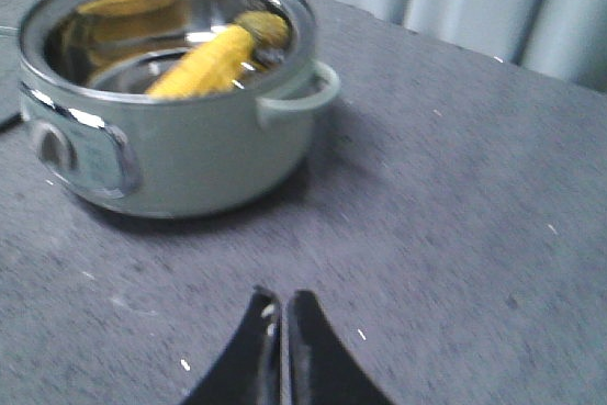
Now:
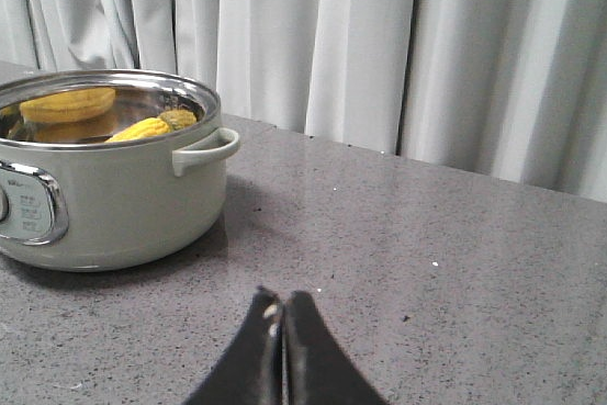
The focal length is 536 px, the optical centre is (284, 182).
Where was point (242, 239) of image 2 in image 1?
[327, 180]
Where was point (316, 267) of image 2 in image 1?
[409, 222]
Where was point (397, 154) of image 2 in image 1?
[518, 63]
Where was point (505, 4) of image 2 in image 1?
out of view
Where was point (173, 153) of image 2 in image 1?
[259, 102]
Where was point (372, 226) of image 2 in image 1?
[480, 171]
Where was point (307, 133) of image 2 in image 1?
[410, 26]
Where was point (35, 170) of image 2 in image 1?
[101, 124]
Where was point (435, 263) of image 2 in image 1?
[551, 228]
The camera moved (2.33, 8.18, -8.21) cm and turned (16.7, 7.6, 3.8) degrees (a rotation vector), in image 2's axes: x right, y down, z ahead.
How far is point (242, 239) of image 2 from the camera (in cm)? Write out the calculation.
Match in image 1: (327, 180)
Lens distortion: small
With the camera's turn undone = (327, 180) rotated by (-16.7, -7.6, -3.8) degrees = (261, 340)
Parallax in y = 340 − 239 = 101 px
Pixels from centre = 340 − 182 = 158 px
Depth = (focal length × move down − pixels from centre × move ahead) ÷ parallax = (536 × 8.18 − 158 × (-8.21)) ÷ 101 = (4384.48 − (-1297.18)) ÷ 101 = 5681.66 ÷ 101 = 56.3 cm
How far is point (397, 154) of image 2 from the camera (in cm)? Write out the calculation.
Match in image 1: (518, 63)
Lens distortion: small
With the camera's turn undone = (518, 63) rotated by (-16.7, -7.6, -3.8) degrees = (430, 211)
Parallax in y = 211 − 154 = 57 px
Pixels from centre = 211 − 182 = 29 px
Depth = (focal length × move down − pixels from centre × move ahead) ÷ parallax = (536 × 8.18 − 29 × (-8.21)) ÷ 57 = (4384.48 − (-238.09)) ÷ 57 = 4622.57 ÷ 57 = 81.1 cm
